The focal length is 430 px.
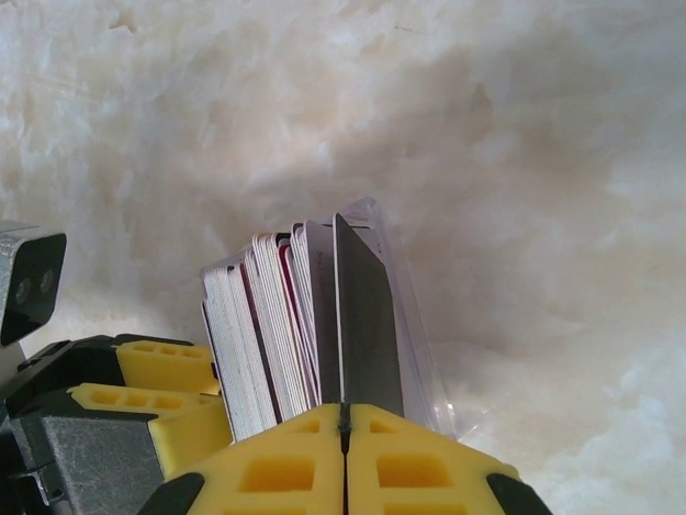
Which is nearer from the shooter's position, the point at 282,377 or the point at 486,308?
the point at 282,377

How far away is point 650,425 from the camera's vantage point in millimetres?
150

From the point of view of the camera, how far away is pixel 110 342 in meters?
0.215

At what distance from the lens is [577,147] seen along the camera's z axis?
0.158 metres

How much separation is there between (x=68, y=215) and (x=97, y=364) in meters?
0.169

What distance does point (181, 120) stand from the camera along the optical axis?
259 millimetres

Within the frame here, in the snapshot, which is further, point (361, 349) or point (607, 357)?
point (607, 357)

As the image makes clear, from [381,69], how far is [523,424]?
0.163 meters

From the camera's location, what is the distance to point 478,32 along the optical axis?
17.4 cm

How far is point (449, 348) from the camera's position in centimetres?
18.5

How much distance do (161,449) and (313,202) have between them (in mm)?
125

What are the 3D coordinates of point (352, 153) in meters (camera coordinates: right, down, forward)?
(0.005, -0.049, 0.204)

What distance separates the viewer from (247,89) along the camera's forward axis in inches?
9.18

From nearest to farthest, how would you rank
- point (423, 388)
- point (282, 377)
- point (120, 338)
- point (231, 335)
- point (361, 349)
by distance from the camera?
1. point (361, 349)
2. point (282, 377)
3. point (231, 335)
4. point (423, 388)
5. point (120, 338)

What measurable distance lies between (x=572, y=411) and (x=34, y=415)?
0.643 ft

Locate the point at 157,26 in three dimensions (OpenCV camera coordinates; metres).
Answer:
(-0.114, -0.142, 0.266)

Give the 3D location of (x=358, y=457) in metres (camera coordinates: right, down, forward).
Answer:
(0.002, 0.032, 0.067)

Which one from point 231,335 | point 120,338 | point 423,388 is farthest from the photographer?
point 120,338

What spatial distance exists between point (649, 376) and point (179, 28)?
292 millimetres

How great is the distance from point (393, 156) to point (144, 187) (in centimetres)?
17.3

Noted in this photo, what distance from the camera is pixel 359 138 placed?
0.202 metres

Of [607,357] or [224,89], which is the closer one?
[607,357]

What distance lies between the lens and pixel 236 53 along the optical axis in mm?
235
